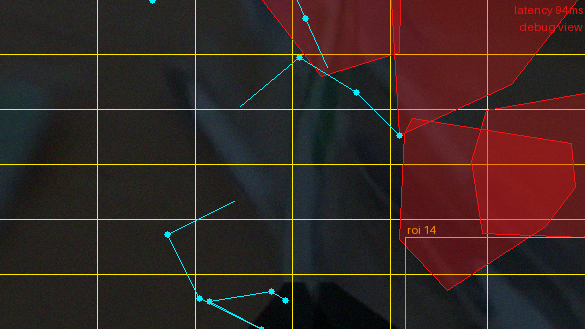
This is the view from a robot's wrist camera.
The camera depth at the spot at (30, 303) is one hundred fifty-seven millimetres.
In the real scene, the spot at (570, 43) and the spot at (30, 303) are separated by one hundred sixty-eight millimetres, point to point.
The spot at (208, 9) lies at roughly two hundred three millimetres from the camera.
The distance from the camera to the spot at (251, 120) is one hundred seventy-seven millimetres.
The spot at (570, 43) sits one hundred seventy-nine millimetres from the camera.
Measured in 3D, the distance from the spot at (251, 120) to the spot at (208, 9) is fifty millimetres.
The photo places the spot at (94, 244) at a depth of one hundred sixty-four millimetres.
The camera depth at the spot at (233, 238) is one hundred sixty millimetres.
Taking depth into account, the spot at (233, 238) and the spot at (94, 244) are forty millimetres apart.
